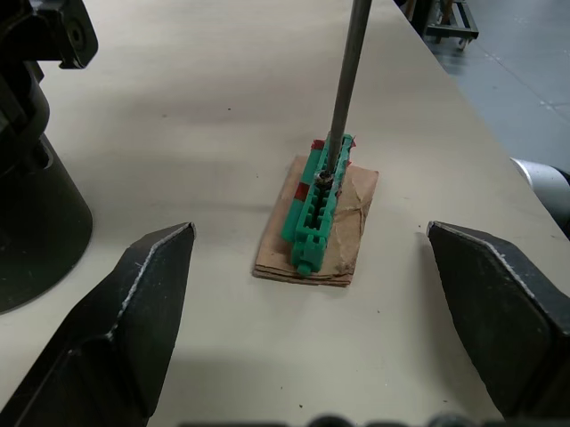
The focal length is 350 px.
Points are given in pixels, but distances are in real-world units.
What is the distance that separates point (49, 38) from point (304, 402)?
9.4cm

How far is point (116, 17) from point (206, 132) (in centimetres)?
14.6

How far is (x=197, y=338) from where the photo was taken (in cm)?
8.9

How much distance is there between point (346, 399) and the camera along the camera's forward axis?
0.265ft

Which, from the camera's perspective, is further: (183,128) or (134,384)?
(183,128)

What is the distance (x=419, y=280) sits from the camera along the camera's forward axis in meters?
0.10

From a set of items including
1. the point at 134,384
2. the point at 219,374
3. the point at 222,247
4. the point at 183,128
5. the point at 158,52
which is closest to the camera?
the point at 134,384

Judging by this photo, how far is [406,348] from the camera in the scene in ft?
0.29

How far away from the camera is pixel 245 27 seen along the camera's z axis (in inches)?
8.69

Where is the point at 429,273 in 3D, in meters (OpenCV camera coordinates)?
(0.043, 0.018, 0.103)

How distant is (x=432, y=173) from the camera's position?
0.431 feet

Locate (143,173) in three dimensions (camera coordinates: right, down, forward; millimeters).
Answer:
(-52, -14, 128)

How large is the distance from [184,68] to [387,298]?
0.15m

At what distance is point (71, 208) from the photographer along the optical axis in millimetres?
98

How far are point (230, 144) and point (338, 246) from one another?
0.06 metres

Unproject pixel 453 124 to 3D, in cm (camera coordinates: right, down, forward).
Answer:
(7.6, -3.9, 15.5)

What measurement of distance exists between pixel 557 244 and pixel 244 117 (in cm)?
12.4

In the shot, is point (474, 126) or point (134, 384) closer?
point (134, 384)

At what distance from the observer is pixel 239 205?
0.392 ft

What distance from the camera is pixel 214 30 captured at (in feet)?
0.71

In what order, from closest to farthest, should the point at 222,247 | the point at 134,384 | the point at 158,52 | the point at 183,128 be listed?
1. the point at 134,384
2. the point at 222,247
3. the point at 183,128
4. the point at 158,52

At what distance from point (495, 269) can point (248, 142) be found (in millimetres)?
100

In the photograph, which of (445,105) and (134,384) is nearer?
(134,384)
